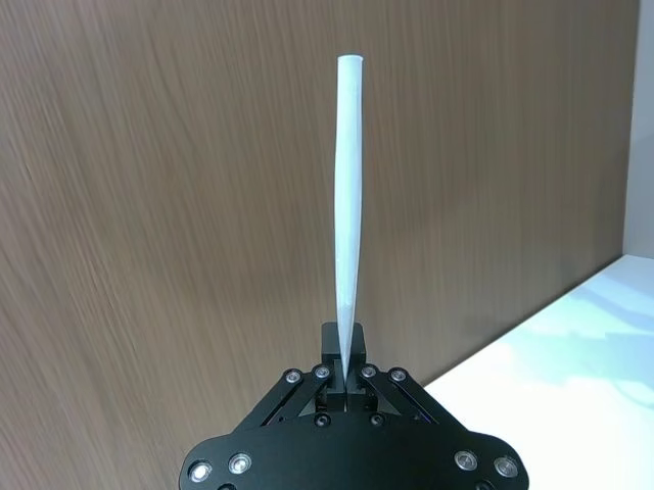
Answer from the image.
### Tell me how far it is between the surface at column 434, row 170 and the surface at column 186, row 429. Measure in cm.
31.7 centimeters

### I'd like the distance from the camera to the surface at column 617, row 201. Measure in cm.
63.3 centimeters

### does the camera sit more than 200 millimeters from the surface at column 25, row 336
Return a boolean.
true

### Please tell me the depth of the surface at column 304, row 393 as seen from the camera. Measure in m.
0.137 meters

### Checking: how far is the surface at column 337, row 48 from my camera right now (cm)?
31.3 centimeters

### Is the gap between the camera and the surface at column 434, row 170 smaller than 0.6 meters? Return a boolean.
true

